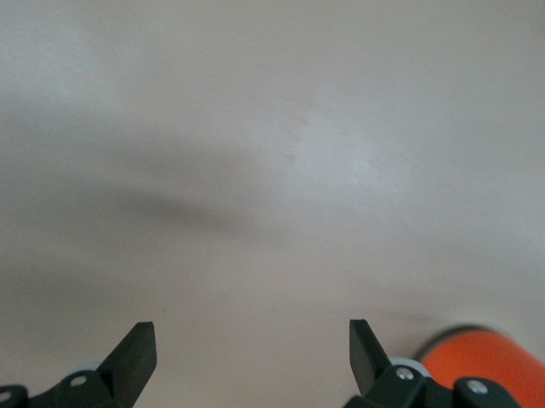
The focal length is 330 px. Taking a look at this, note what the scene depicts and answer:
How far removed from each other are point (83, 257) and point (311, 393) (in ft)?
1.169

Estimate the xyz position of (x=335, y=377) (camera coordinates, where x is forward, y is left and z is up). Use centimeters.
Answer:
(45.8, -8.5, -24.2)

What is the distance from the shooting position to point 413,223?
1.412 feet

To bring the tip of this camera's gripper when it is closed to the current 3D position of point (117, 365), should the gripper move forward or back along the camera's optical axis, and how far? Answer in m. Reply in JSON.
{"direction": "back", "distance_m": 0.050}

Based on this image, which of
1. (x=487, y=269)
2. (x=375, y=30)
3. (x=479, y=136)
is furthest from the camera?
(x=487, y=269)

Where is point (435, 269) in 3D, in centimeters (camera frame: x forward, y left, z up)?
(44.2, -21.7, -8.6)

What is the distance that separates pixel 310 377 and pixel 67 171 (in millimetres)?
415

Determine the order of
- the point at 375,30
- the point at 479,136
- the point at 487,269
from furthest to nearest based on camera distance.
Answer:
the point at 487,269
the point at 479,136
the point at 375,30

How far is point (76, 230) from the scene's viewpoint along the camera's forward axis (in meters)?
0.405

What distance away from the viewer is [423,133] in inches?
16.25

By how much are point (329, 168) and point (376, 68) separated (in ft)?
0.438

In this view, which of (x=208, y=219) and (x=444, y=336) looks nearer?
(x=208, y=219)

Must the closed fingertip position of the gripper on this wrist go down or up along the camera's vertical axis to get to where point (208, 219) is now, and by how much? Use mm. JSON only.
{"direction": "up", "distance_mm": 42}

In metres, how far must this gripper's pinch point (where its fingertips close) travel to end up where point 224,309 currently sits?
0.286

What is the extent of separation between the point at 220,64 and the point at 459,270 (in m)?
0.410

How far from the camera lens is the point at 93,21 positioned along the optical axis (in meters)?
0.370

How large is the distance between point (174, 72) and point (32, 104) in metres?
0.168

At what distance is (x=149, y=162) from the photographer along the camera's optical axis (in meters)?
0.398

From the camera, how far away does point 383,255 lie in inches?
17.11

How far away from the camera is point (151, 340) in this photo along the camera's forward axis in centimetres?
14.6

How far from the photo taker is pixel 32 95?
1.239ft

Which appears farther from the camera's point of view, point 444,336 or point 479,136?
point 444,336

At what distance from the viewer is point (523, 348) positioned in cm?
47.0

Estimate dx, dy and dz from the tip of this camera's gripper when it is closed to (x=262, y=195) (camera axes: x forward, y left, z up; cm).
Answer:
(24.9, 0.4, 7.2)

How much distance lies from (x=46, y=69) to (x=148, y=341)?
0.379 m

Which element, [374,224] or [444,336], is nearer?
[374,224]

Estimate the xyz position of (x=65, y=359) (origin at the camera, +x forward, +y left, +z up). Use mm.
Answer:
(430, 275, -204)
